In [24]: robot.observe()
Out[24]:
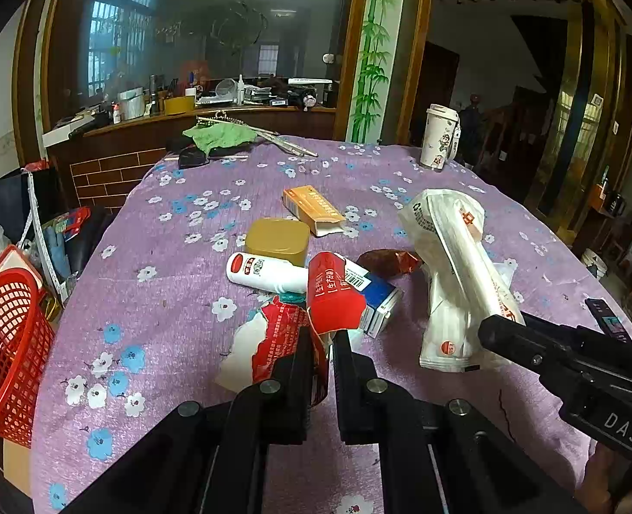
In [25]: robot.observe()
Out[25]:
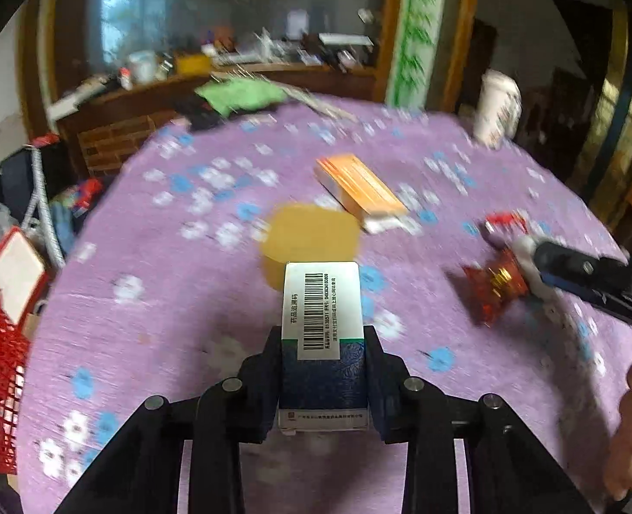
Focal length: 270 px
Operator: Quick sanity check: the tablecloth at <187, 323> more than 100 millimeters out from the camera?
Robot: Yes
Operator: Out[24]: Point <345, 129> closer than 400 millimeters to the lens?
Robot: No
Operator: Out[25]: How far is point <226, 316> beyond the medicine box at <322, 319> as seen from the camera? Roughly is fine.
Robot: Approximately 54 millimeters
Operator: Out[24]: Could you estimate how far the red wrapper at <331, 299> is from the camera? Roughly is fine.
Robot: Approximately 106 millimeters
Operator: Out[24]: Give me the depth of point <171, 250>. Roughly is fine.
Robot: Approximately 281 millimeters
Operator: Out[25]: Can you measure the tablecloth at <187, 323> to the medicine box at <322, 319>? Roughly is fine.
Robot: Approximately 100 millimeters
